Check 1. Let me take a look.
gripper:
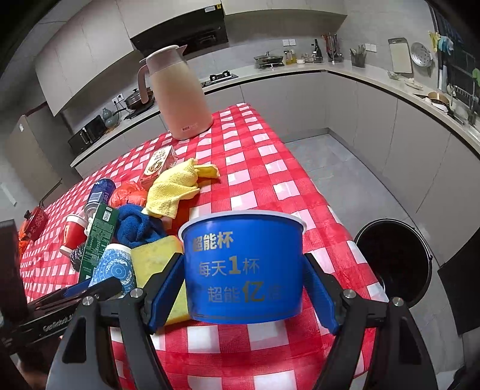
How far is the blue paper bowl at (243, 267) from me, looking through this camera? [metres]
0.080 metres
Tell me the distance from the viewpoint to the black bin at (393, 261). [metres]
0.393 metres
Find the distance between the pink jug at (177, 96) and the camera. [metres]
0.367 metres
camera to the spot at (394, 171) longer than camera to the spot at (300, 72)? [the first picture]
no
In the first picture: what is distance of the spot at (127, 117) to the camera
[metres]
1.459 metres
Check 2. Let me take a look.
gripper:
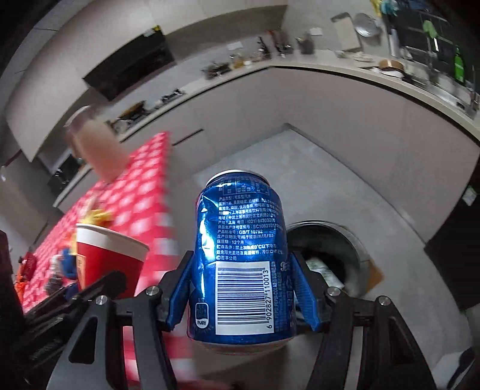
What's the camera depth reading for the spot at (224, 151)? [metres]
1.895 metres
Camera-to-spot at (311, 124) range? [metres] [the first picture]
1.749 metres
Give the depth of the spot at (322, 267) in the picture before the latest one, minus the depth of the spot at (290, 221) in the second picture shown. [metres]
-1.048 metres
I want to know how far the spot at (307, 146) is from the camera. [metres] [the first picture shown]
1.769 metres
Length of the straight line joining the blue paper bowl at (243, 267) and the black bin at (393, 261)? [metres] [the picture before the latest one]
0.567 metres
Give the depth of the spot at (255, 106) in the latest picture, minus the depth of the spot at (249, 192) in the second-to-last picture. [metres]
1.397 metres
